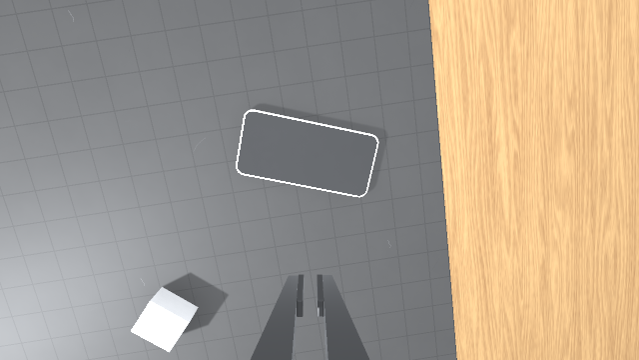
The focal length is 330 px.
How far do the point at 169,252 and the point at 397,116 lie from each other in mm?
306

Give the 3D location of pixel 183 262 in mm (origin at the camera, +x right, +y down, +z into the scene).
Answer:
(-161, 97, 387)

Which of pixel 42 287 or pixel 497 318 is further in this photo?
pixel 497 318

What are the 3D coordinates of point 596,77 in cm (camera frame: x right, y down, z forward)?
(105.4, -38.9, 124.8)

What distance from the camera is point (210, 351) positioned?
1.343 ft

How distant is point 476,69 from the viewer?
1227 mm

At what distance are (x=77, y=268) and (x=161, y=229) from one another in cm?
11.1

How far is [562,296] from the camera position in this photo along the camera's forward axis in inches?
55.60

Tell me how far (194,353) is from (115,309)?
10.9 centimetres

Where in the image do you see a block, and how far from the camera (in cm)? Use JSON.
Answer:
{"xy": [164, 319], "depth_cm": 36.5}

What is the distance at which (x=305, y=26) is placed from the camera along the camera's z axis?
345 mm

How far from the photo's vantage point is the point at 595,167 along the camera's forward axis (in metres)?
1.313

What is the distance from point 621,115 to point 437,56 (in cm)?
77.0

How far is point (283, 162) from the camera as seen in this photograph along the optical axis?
362 millimetres

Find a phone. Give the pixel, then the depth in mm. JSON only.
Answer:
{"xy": [306, 153], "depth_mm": 361}

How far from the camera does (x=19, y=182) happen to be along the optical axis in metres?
0.363

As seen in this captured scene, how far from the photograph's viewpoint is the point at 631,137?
4.252 feet

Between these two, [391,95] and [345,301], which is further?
[345,301]

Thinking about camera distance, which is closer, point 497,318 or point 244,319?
point 244,319
